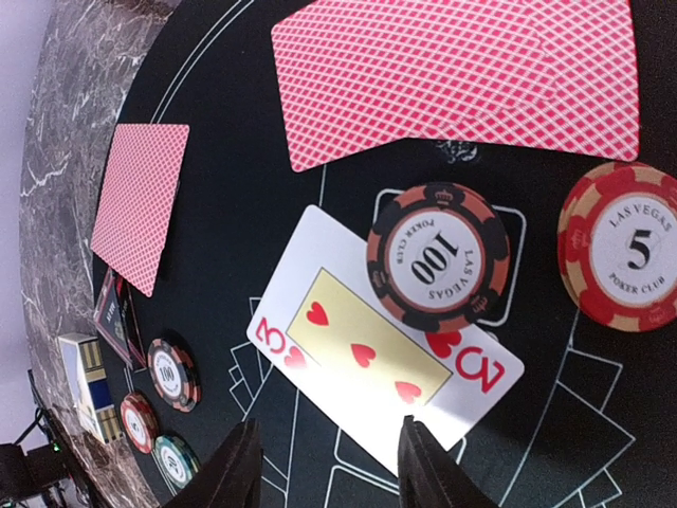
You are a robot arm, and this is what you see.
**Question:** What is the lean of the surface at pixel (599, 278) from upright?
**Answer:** 89 degrees.

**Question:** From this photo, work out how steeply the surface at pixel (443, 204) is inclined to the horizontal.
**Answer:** 1 degree.

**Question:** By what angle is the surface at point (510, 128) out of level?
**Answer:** 1 degree.

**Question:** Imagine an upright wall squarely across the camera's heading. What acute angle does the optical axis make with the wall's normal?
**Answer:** 59 degrees.

